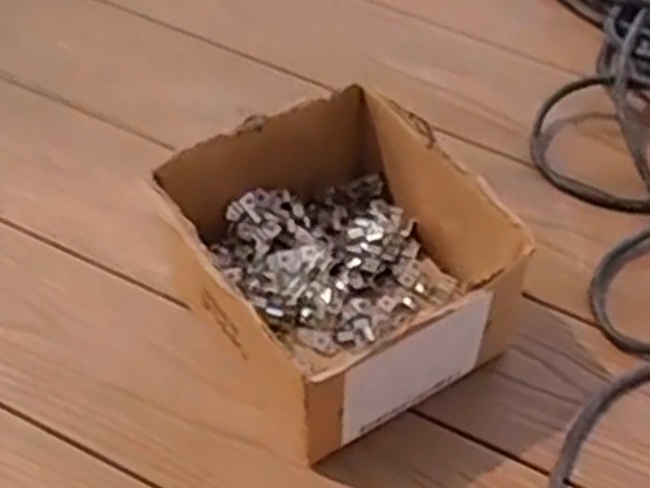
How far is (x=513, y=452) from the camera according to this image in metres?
0.655

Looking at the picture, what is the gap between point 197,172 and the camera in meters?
0.689

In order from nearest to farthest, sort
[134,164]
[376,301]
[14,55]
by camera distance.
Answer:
[376,301] < [134,164] < [14,55]

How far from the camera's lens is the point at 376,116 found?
0.737 m

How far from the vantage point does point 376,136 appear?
0.746 meters

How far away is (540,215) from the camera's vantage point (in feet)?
2.629

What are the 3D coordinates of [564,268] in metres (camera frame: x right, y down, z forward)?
(0.198, 0.021, 0.758)

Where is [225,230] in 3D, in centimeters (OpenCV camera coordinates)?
(-7.7, -0.9, 74.1)

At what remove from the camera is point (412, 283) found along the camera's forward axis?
72.4 cm

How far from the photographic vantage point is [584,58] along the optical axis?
3.064 feet

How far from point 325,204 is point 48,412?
10.41 inches

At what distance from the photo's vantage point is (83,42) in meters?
0.955

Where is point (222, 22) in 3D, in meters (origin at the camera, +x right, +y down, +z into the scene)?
(-0.101, -0.219, 0.979)

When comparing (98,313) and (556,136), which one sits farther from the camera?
(556,136)

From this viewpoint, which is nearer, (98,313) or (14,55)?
(98,313)

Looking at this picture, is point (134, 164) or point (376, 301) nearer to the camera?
point (376, 301)

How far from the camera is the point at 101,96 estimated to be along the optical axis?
0.906 m

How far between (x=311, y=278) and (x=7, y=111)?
1.229ft

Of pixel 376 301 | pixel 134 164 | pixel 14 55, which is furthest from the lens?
pixel 14 55

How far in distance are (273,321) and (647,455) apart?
291 millimetres

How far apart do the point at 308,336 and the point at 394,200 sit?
0.472 feet

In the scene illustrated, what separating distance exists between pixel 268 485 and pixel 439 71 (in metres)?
0.465

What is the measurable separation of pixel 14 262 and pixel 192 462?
243 millimetres
